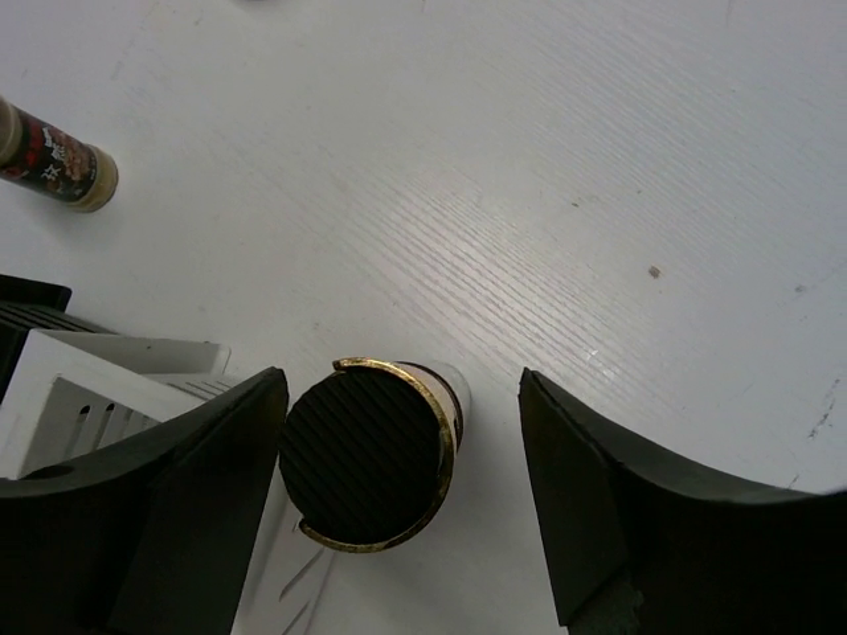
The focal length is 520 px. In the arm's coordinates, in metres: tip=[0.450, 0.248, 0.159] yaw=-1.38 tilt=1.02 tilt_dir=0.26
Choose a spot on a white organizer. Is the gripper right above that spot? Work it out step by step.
White organizer: at (84, 390)
Going straight down, the gripper lands at: (402, 382)
Gap right in the image ≈ -0.118 m
Gap up in the image ≈ -0.004 m
Image right, in the arm's axes = (cos(yaw), sin(yaw)) = (cos(-1.38), sin(-1.38)) = (0.190, -0.982)
Image up, in the arm's axes = (-sin(yaw), cos(yaw)) = (0.982, 0.190)
Move = gap right * image right + gap up * image up = -0.118 * (0.190, -0.982) + (-0.004) * (0.982, 0.190) = (-0.026, 0.115) m
Goal = tip + move = (0.450, 0.248) + (-0.026, 0.115) = (0.424, 0.363) m
Length of the move = sqrt((-0.026)^2 + 0.115^2) = 0.118 m
Lined up (within 0.02 m)? 0.118 >= 0.02, so no
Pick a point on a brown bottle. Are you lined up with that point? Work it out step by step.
Brown bottle: at (43, 159)
Going straight down, the gripper lands at: (402, 382)
Gap right in the image ≈ -0.204 m
Gap up in the image ≈ 0.115 m
Image right, in the arm's axes = (cos(yaw), sin(yaw)) = (cos(-1.38), sin(-1.38)) = (0.190, -0.982)
Image up, in the arm's axes = (-sin(yaw), cos(yaw)) = (0.982, 0.190)
Move = gap right * image right + gap up * image up = -0.204 * (0.190, -0.982) + 0.115 * (0.982, 0.190) = (0.074, 0.222) m
Goal = tip + move = (0.450, 0.248) + (0.074, 0.222) = (0.524, 0.470) m
Length of the move = sqrt(0.074^2 + 0.222^2) = 0.234 m
Lined up (within 0.02 m)? 0.234 >= 0.02, so no
